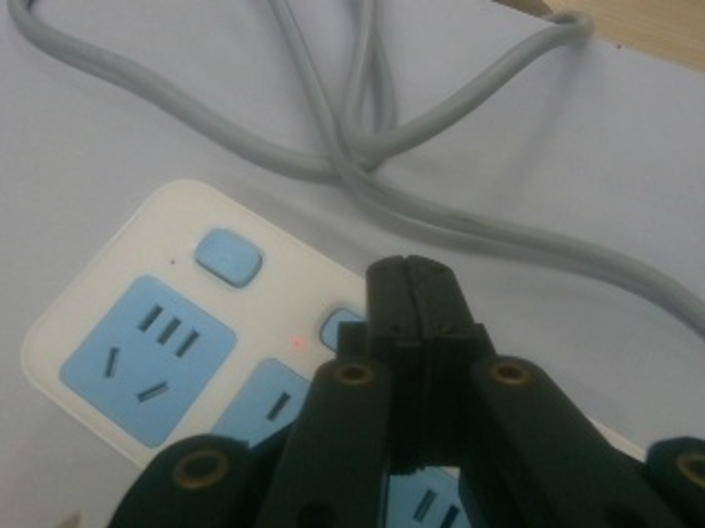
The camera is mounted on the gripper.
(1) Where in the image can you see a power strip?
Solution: [148, 331]
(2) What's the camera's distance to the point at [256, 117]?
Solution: 18.7 centimetres
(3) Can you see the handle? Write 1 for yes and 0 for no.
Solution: 0
